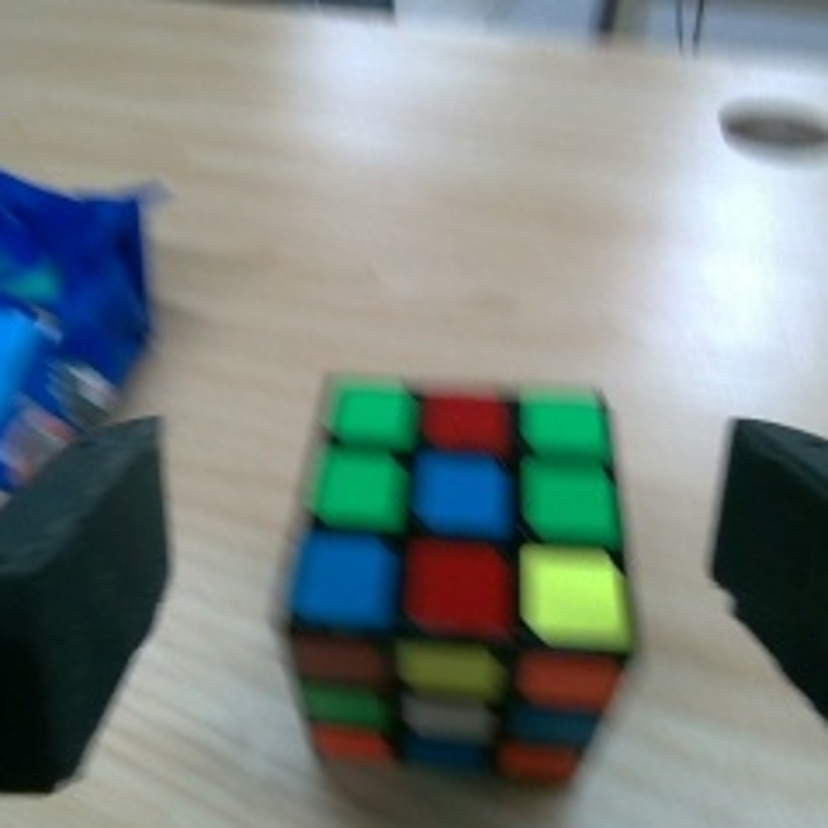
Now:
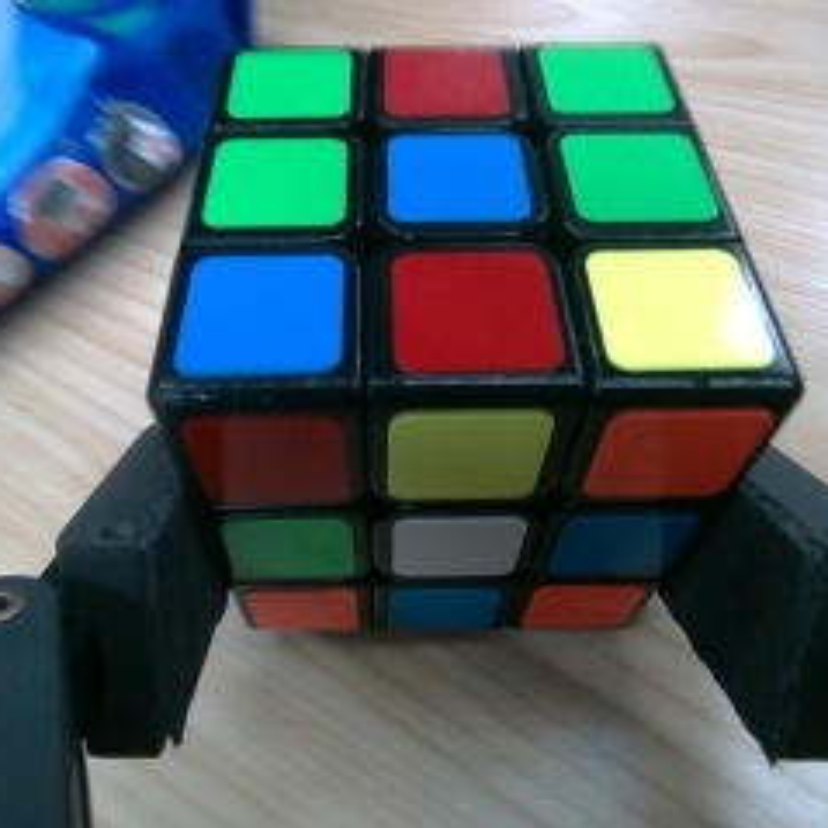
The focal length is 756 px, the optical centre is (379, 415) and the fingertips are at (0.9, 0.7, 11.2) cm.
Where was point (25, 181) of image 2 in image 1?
[7, 434]
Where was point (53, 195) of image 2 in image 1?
[32, 442]
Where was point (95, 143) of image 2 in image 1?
[53, 395]
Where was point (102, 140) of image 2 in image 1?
[56, 391]
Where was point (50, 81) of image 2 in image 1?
out of view
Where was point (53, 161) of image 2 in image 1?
[24, 414]
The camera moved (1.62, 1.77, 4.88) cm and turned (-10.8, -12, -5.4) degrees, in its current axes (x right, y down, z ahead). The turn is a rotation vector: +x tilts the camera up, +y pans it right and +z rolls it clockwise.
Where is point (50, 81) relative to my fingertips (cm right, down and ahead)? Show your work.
Same point in image 1: out of view, so can't triangulate
Depth: about 17.2 cm
Right of the camera: about -7.6 cm
Down from the camera: about -7.7 cm
From the fingertips = (right, down, depth) - fingertips = (-7.6, -7.7, 17.2) - (0.9, 0.7, 11.2) = (-8.5, -8.4, 6.0) cm
If I closed now, would that point be between the fingertips? no
